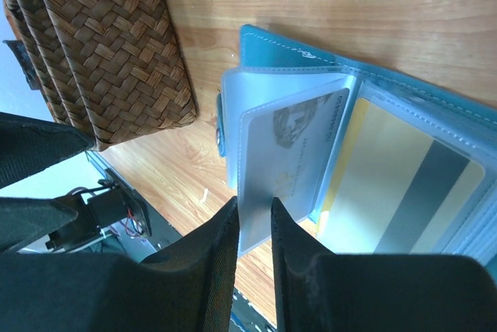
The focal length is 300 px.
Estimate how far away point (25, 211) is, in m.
0.104
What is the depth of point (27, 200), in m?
0.104
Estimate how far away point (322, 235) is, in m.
0.175
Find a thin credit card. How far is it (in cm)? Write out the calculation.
Location: (404, 181)
Endpoints: (335, 166), (446, 229)
Size in the image = √((446 − 335)² + (229 − 166)²) = 128 px
Actual size ≈ 5.4 cm
Distance from the camera = focal length × actual size ÷ size in the image = 300 × 5.4 ÷ 128 = 12.7 cm
